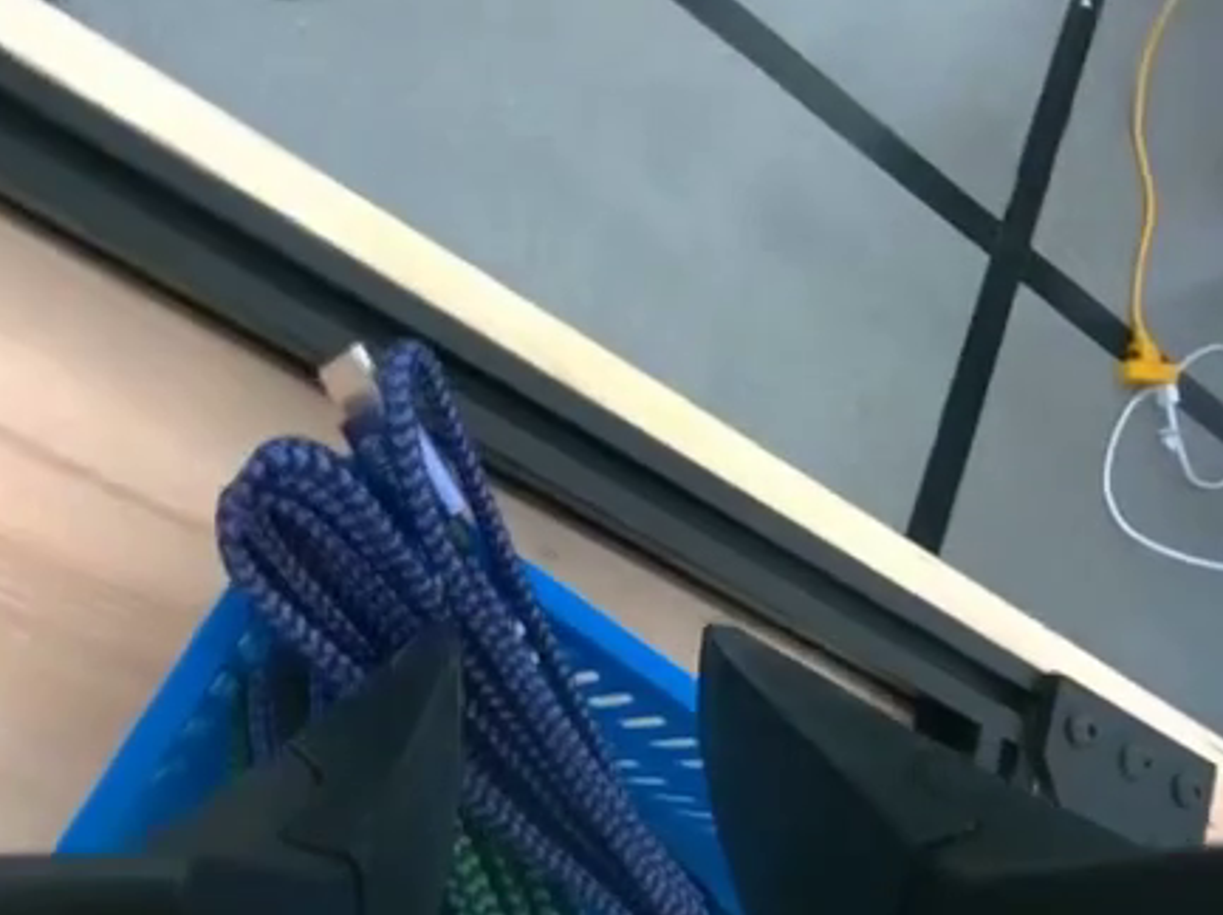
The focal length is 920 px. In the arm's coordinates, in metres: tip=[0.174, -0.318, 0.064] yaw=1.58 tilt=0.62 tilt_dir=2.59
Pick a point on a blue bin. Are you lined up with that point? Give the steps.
Blue bin: at (170, 758)
Where the gripper would land if lowered straight down: (551, 663)
Error right in the image ≈ -0.045 m
Error up in the image ≈ -0.013 m
Image right, in the arm's axes = (cos(yaw), sin(yaw)) = (cos(1.58), sin(1.58)) = (-0.009, 1.000)
Image up, in the arm's axes = (-sin(yaw), cos(yaw)) = (-1.000, -0.009)
Move = error right × image right + error up × image up = -0.045 × (-0.009, 1.000) + (-0.013) × (-1.000, -0.009) = (0.013, -0.045) m
Goal = tip + move = (0.174, -0.318) + (0.013, -0.045) = (0.187, -0.363) m
Distance to move = √(0.013² + (-0.045)²) = 0.047 m
Lined up (within 0.02 m)? 0.047 ≥ 0.02, so no
